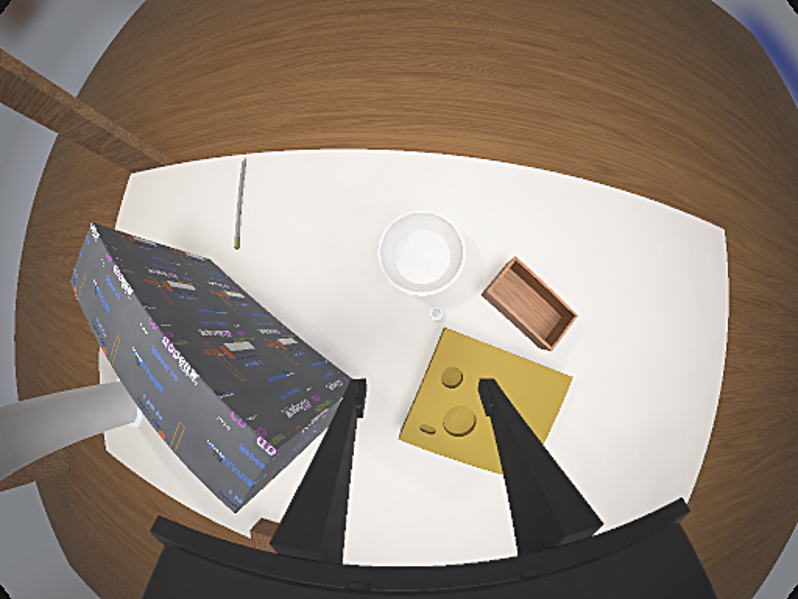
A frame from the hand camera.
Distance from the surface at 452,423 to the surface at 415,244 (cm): 19.1
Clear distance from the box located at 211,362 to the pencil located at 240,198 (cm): 3.4
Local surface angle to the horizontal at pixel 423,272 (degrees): 0
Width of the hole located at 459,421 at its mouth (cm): 3.3
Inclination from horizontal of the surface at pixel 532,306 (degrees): 0
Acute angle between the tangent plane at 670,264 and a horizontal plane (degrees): 0
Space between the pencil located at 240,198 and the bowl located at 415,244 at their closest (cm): 18.8
